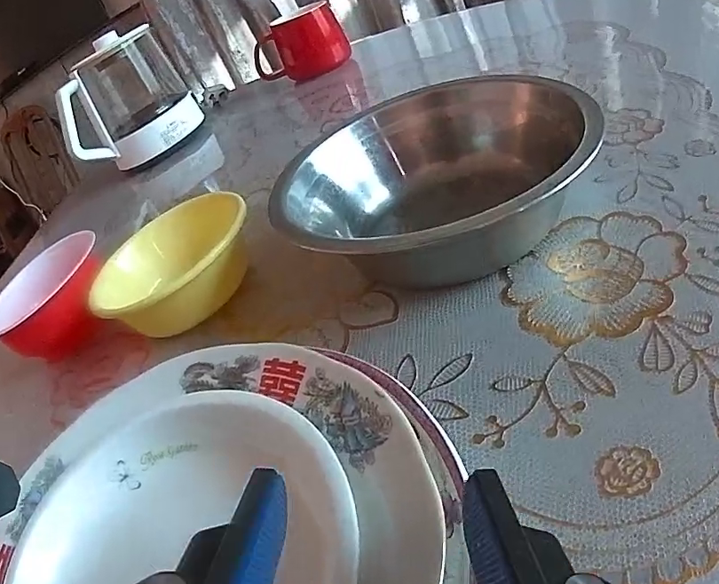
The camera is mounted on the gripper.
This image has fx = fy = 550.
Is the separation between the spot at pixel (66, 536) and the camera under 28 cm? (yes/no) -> Yes.
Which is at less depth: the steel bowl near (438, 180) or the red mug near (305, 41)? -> steel bowl
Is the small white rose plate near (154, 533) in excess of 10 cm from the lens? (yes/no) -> Yes.
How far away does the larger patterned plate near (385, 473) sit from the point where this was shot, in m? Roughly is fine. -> 0.15
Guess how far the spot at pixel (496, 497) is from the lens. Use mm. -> 97
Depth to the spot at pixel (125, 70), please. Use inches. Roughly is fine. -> 23
